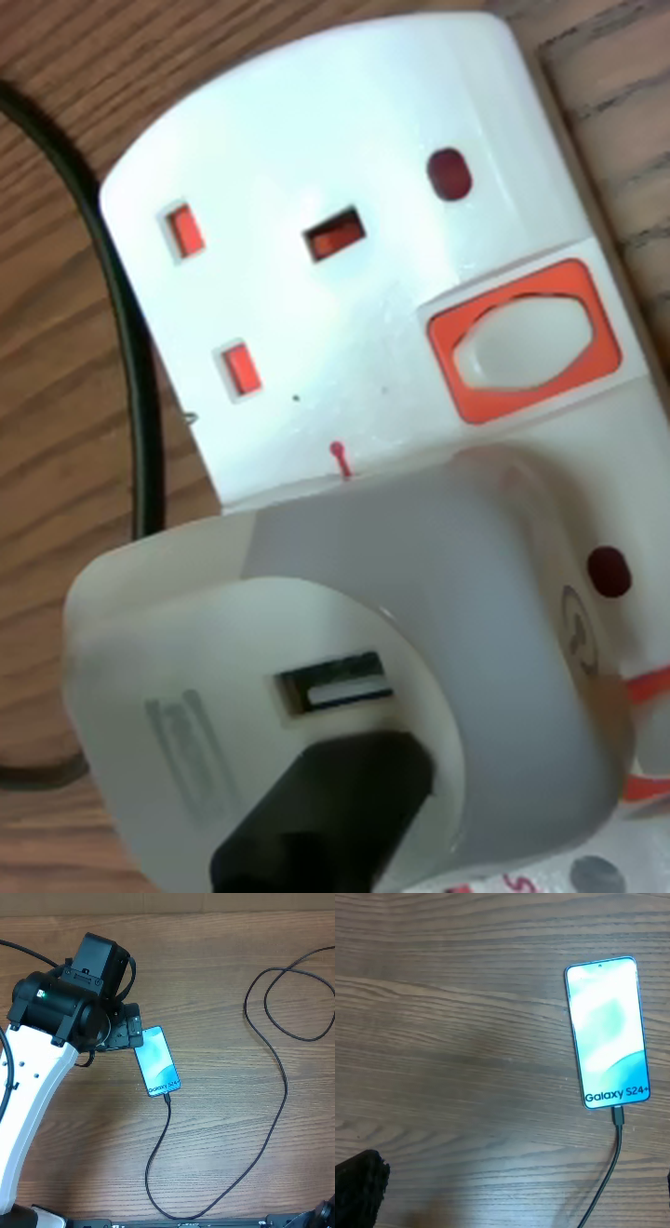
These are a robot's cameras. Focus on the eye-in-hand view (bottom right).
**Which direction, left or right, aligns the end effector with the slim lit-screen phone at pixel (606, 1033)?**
right

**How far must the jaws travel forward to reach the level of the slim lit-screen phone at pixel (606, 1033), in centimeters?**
24

